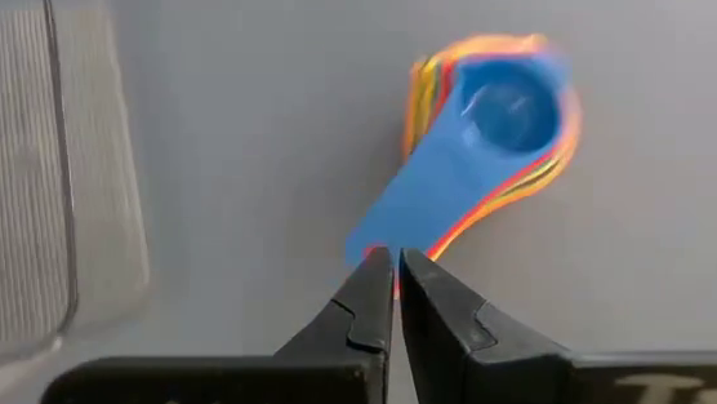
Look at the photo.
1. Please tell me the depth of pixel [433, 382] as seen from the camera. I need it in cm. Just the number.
7
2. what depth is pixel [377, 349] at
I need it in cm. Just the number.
6
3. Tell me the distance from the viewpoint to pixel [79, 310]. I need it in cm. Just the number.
23
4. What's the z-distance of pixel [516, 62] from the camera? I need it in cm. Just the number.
19
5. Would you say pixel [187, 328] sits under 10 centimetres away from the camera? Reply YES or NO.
NO
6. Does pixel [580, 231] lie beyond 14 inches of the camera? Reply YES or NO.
NO
